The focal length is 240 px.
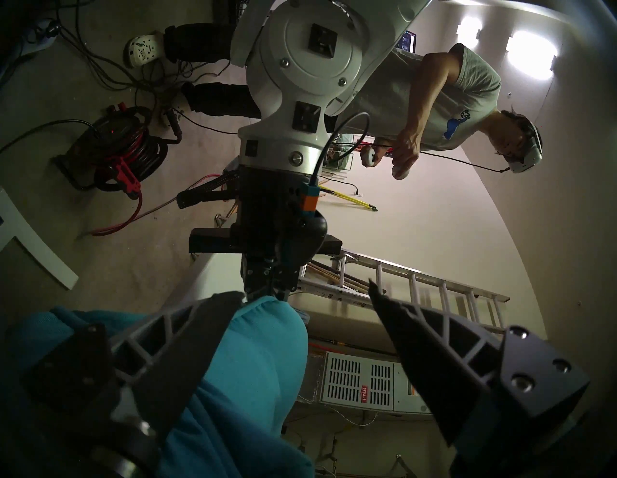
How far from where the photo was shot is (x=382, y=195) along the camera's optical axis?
112.69 inches

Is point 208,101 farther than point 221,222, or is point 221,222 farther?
point 221,222

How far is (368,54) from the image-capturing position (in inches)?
6.58

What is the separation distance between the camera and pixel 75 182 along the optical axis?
677 mm

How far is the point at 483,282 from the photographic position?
206.8 centimetres

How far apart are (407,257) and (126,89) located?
2.373 metres

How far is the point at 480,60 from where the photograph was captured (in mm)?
716

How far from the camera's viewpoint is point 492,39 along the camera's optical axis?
2.867 metres

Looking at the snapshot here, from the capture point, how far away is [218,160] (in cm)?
169.9

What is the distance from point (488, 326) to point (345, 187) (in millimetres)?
2074

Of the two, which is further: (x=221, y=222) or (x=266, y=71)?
(x=221, y=222)

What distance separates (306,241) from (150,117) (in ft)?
2.913

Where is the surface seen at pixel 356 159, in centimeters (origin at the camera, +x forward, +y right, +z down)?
(334.6, 75.7, -107.5)

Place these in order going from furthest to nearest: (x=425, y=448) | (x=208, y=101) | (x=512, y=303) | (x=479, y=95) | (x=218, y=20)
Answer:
(x=512, y=303)
(x=425, y=448)
(x=218, y=20)
(x=208, y=101)
(x=479, y=95)

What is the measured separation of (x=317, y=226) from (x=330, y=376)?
1745 millimetres

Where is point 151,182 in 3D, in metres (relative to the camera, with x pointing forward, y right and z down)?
(1.085, -0.754, -0.249)

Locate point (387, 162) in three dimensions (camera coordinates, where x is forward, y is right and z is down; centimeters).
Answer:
(343.7, 125.2, -107.0)

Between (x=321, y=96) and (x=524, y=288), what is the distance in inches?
119.17

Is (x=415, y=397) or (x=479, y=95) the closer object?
(x=479, y=95)

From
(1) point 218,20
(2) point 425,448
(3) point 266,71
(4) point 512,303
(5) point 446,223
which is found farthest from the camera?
(5) point 446,223

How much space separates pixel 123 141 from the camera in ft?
2.093

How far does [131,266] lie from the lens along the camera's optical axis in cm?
103.7

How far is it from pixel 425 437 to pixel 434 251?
180.4 centimetres
